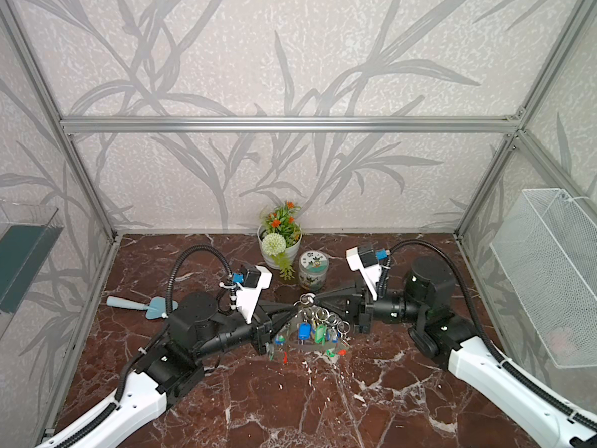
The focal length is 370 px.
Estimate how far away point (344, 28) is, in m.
0.823
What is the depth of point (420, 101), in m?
0.955
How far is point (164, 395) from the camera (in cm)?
52.9
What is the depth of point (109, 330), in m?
1.003
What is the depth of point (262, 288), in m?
0.606
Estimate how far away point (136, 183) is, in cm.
114.0
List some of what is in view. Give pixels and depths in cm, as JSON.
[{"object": "white wire mesh basket", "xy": [580, 320], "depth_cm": 78.4}, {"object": "potted flower plant", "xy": [279, 233], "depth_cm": 102.6}, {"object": "round green tin can", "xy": [313, 264], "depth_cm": 104.0}]
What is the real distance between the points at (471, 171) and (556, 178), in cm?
29.4
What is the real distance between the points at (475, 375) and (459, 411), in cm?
40.9
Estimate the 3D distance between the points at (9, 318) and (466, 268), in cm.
119.6
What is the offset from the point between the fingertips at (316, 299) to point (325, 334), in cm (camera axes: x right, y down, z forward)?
1.9, 6.8, 1.0
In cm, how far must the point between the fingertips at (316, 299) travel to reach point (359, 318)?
9.1
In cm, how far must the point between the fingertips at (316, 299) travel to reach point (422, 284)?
18.9
